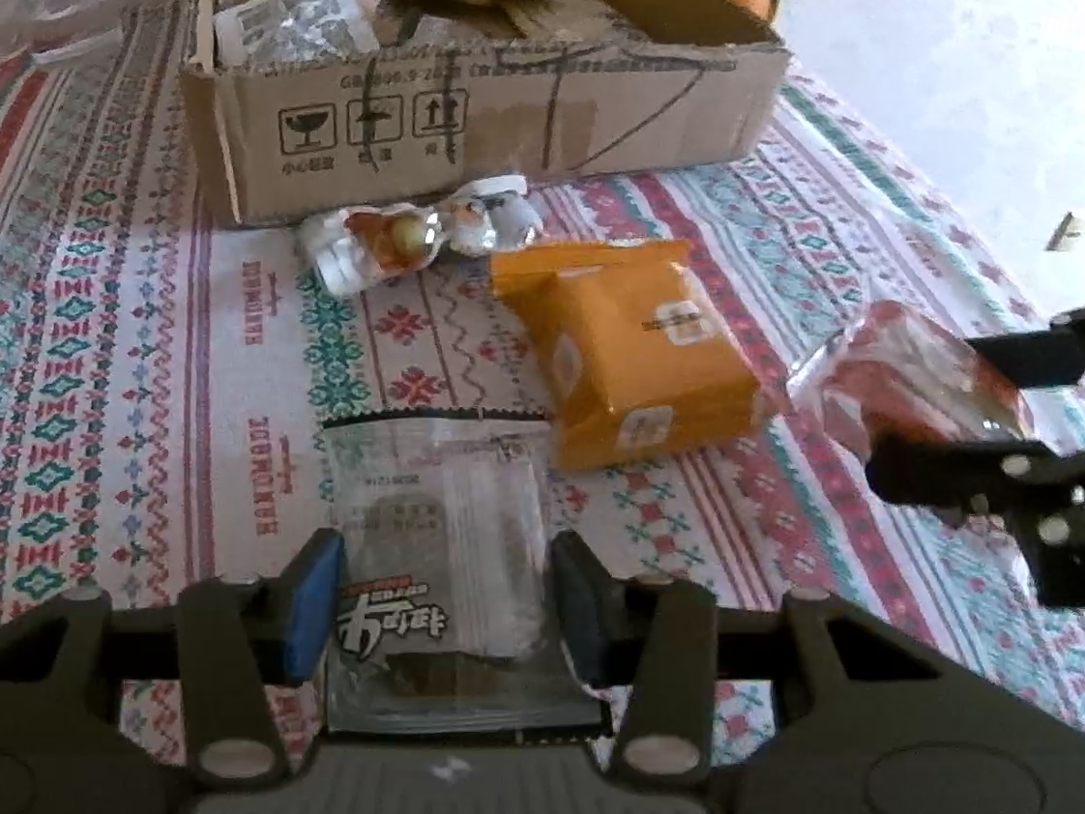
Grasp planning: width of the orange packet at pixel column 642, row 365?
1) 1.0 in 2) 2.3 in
2
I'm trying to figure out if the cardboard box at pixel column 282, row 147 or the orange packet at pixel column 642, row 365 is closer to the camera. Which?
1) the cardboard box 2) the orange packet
2
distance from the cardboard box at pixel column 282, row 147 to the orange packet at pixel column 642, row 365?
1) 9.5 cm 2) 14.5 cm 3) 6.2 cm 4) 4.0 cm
2
